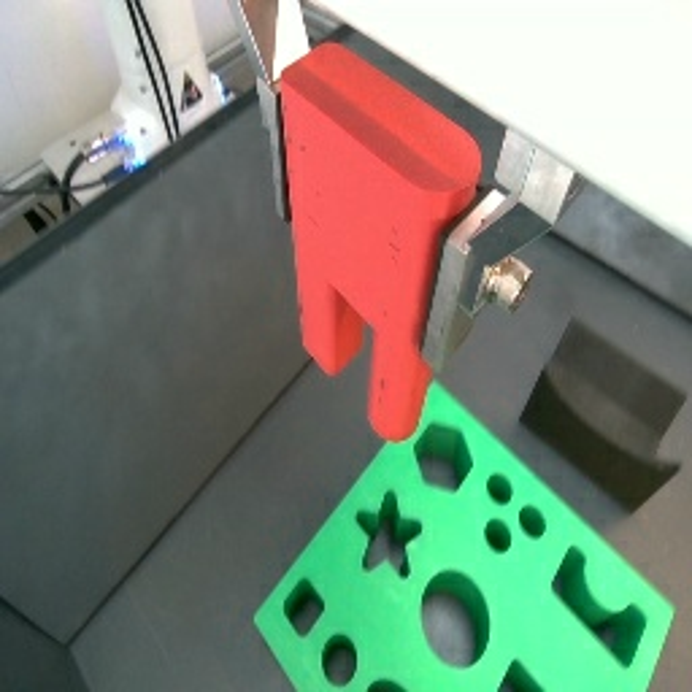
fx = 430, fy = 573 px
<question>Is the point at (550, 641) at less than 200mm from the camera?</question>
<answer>No</answer>
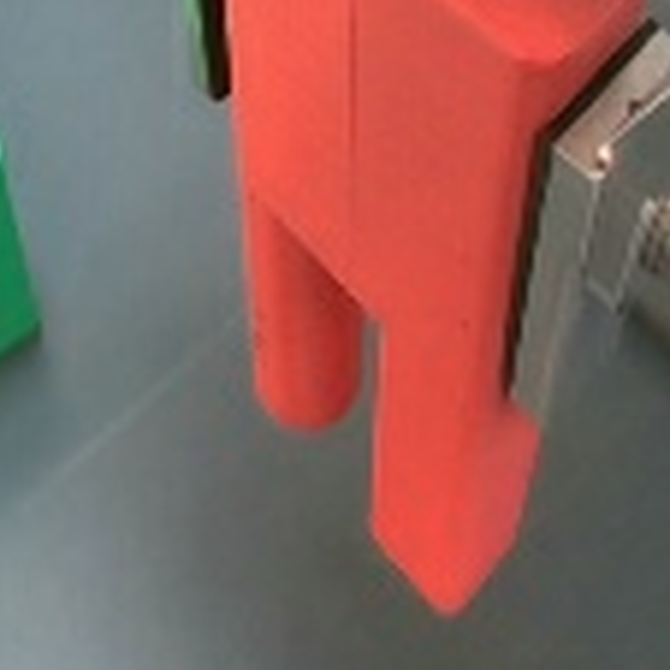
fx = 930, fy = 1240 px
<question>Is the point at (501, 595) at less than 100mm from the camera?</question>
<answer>No</answer>
